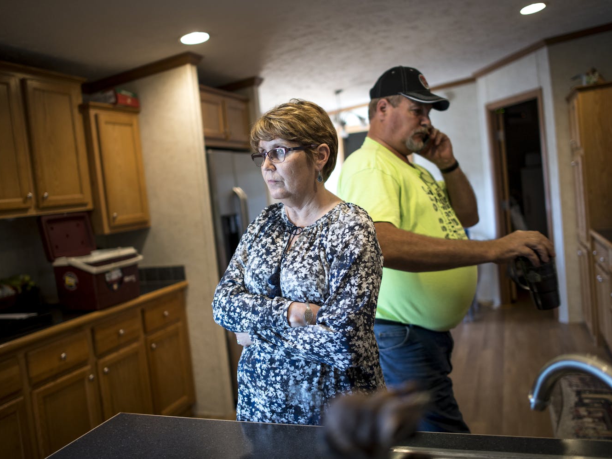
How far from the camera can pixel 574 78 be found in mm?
4073

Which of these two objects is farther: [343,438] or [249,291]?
[249,291]

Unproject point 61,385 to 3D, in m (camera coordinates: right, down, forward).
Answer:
(-1.23, 0.78, 2.56)

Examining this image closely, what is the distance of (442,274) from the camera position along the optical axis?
1616 mm

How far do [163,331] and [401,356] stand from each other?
2.11 m

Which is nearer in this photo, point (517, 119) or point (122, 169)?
point (122, 169)

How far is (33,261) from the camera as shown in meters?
3.27

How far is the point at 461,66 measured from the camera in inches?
198

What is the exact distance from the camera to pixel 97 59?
316cm

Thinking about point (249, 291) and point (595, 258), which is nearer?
point (249, 291)

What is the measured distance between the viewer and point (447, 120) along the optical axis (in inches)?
229

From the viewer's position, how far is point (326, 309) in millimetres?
1081

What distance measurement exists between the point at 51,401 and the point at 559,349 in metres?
3.48

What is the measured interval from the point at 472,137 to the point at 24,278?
4617mm

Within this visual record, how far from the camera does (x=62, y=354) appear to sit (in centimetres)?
258

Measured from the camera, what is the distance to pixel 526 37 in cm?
413

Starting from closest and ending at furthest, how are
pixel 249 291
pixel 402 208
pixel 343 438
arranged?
1. pixel 343 438
2. pixel 249 291
3. pixel 402 208

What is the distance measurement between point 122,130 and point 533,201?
5.28 meters

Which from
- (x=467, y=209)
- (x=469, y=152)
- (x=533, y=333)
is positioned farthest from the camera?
(x=469, y=152)

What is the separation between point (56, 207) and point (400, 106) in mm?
2155

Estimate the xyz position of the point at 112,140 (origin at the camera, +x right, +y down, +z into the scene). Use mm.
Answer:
(-1258, -579, 3313)

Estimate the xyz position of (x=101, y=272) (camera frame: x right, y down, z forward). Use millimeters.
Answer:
(-1132, 241, 2827)

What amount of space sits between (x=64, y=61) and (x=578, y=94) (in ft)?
11.8
